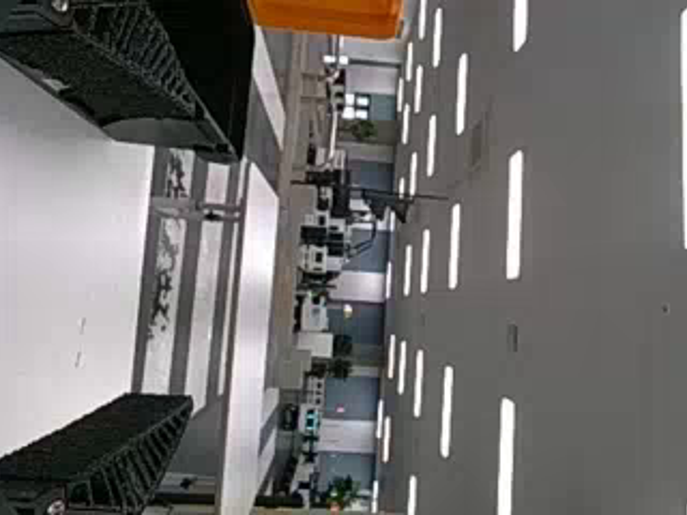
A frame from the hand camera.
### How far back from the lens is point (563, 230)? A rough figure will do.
Close to 3.5 metres.

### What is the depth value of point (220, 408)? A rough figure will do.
About 4.2 metres from the camera.

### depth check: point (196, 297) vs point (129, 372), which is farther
My answer is point (196, 297).

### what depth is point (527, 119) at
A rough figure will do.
The camera is 4.5 metres from point (527, 119).

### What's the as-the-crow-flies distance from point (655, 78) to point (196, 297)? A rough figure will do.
That's roughly 3.2 metres.

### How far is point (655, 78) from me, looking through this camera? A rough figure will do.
It's 2.5 metres away.

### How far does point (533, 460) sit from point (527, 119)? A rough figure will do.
Looks like 3.1 metres.

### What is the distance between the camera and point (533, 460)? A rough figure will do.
3.7 metres.

